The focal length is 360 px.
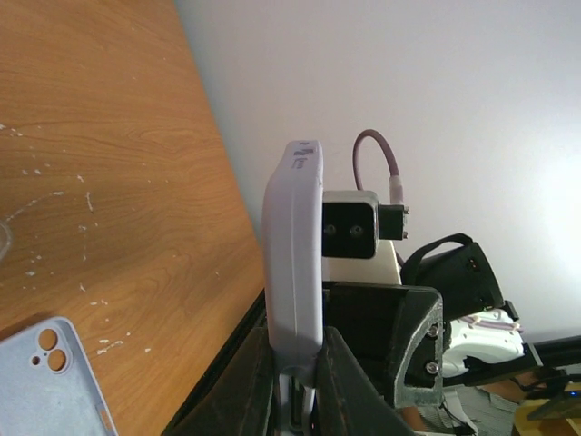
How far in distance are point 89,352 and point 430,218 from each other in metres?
0.66

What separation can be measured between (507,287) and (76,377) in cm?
76.9

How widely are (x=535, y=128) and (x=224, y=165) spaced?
1.986 ft

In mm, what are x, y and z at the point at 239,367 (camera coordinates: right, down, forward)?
(-9, 29, 69)

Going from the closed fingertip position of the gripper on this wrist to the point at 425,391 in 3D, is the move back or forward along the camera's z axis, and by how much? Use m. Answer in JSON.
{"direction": "forward", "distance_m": 0.100}

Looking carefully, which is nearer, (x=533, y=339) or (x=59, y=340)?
(x=59, y=340)

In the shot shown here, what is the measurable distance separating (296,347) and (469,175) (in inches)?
29.15

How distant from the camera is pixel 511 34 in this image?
0.65 m

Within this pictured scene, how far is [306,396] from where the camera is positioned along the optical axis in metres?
0.08

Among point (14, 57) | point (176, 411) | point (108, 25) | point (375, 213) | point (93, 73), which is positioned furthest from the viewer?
point (108, 25)

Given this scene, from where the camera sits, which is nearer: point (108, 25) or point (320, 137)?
point (108, 25)

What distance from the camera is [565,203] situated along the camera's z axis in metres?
0.68

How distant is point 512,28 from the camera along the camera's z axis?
25.43 inches

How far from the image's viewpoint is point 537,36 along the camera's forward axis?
2.095 ft

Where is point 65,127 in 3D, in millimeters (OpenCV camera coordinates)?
(-223, -92, 354)

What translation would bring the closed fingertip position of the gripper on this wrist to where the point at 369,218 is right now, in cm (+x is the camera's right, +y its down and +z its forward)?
(5.1, -3.5, 13.0)

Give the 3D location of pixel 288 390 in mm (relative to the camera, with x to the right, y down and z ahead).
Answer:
(0, 39, 81)

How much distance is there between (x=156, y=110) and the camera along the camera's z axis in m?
0.53

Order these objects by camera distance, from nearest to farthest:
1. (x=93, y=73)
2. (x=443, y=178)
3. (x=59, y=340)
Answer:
(x=59, y=340)
(x=93, y=73)
(x=443, y=178)

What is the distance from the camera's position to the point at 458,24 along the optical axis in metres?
0.67

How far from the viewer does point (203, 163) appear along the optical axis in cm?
63.7

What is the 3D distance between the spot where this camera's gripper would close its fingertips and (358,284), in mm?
146

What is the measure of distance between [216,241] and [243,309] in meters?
0.13

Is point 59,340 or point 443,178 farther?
point 443,178

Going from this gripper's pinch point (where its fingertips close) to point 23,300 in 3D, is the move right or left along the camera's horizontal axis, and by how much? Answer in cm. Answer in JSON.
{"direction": "left", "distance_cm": 20.1}

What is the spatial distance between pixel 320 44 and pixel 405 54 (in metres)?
0.17

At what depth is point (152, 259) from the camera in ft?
1.39
